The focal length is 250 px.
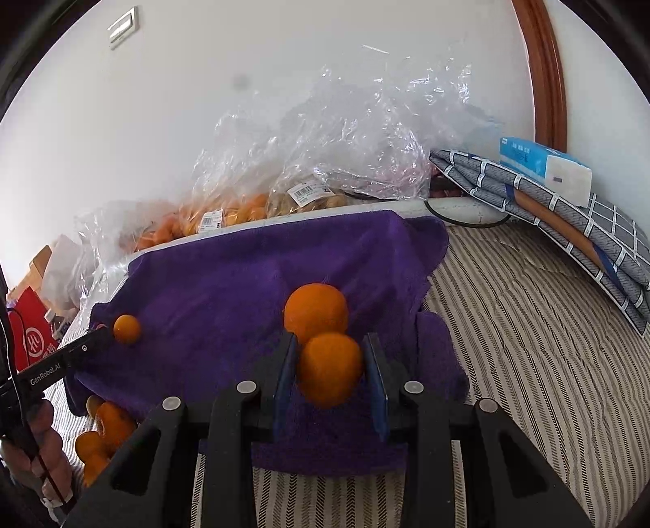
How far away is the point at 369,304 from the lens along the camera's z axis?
18.1cm

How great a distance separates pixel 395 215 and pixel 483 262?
3.78 inches

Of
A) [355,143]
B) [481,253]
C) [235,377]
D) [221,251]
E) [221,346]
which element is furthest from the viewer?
[355,143]

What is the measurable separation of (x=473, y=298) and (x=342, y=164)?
213 millimetres

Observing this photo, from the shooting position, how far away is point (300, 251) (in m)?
0.252

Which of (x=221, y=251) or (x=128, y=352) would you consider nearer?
(x=128, y=352)

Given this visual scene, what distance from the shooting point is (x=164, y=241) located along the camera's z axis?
370 millimetres

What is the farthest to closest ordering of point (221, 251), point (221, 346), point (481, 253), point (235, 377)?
point (221, 251), point (481, 253), point (221, 346), point (235, 377)

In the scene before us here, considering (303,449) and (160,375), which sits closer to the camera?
(303,449)

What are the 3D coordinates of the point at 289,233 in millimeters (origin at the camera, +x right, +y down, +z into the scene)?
(-36, -31, 257)

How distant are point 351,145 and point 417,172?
11.0cm

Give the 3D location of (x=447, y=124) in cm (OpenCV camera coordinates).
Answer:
(11.6, -13.6, 19.4)

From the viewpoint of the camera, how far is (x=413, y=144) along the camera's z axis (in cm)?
23.0

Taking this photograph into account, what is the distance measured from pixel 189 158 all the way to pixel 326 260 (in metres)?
0.349

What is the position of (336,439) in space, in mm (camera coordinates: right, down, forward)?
(6, 92, 108)

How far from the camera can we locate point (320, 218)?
0.824ft

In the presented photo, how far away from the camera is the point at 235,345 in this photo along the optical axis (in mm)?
178

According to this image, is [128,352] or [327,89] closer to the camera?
[128,352]

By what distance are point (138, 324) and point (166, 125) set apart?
0.370 m

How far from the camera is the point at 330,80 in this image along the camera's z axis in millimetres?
265

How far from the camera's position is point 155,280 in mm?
272

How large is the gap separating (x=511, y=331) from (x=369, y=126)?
26.6 cm

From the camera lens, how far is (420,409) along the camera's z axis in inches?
2.44
